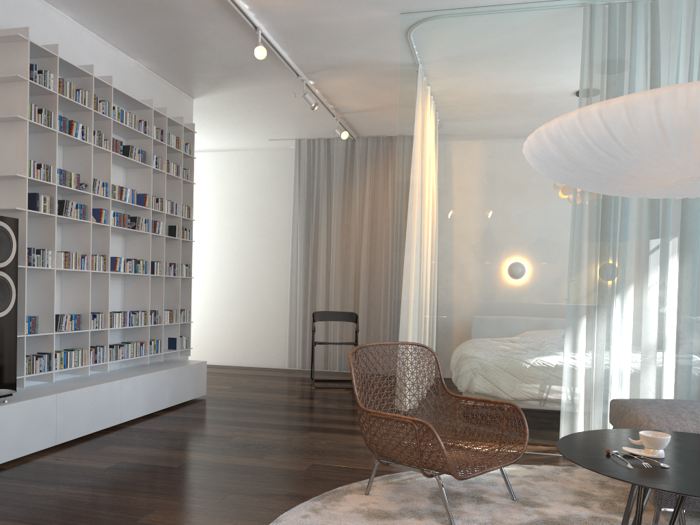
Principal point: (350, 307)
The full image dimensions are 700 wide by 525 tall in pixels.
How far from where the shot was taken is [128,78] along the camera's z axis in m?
4.76

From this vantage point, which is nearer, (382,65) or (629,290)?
(629,290)

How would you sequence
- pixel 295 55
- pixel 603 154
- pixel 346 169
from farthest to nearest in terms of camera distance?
pixel 346 169 > pixel 295 55 > pixel 603 154

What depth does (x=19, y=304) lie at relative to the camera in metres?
3.50

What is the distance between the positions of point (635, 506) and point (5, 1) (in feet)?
14.4

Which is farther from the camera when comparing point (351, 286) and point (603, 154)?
point (351, 286)

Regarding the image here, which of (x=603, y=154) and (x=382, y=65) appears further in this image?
(x=382, y=65)

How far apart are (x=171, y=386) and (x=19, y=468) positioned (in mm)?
1713

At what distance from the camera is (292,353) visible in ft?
23.8

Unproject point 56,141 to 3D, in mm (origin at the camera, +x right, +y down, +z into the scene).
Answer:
(-1797, -1021, 3700)

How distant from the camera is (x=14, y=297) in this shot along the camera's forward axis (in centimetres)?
328

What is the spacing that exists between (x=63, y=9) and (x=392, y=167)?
378 cm

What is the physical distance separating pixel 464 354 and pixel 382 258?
10.7ft

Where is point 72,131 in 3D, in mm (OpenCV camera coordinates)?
(-1771, -1127, 3862)

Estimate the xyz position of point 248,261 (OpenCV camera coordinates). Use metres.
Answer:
(-1.29, -0.59, 7.71)

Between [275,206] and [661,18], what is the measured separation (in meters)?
4.93

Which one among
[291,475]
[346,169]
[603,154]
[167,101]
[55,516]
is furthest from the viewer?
[346,169]

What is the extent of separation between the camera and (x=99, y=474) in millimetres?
3115

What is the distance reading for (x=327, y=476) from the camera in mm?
3189

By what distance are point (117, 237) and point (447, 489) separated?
3194 mm

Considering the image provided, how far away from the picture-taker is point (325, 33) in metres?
4.25

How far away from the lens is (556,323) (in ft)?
12.2

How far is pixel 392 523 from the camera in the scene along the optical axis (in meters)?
2.53
